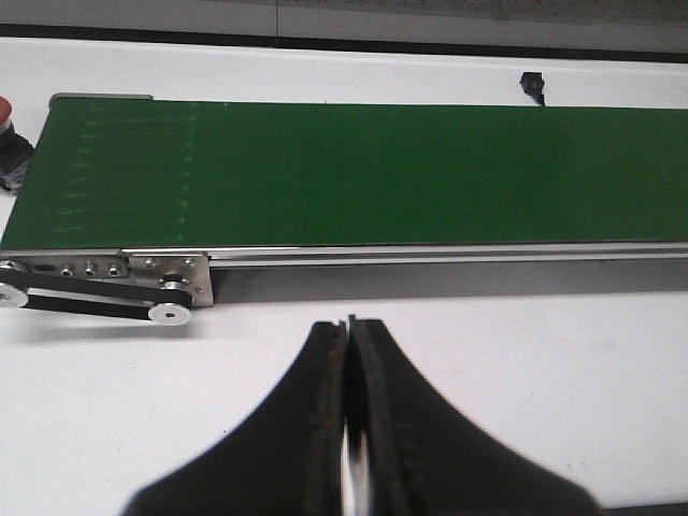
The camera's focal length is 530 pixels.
- distance from the surface at (409,409) to the surface at (34,149)?
- 39.4 centimeters
- How far off is the surface at (409,409) from whoever took this picture?
- 8.0 centimeters
- Please report the distance between the lens and the surface at (314,246).
- 35.3 centimeters
- Which has the lower depth value, the surface at (111,403) or the surface at (350,84)?
- the surface at (111,403)
- Estimate how far from the lens the surface at (234,449) is.
- 6.8 centimeters
- Is the surface at (415,99) less than 76 centimeters from the camera?
- yep
- Depth estimate for the surface at (34,149), please.
- 38.5 centimeters
- What is the Euclidean distance between the surface at (415,99) and the surface at (350,84)?
- 7.2 centimeters
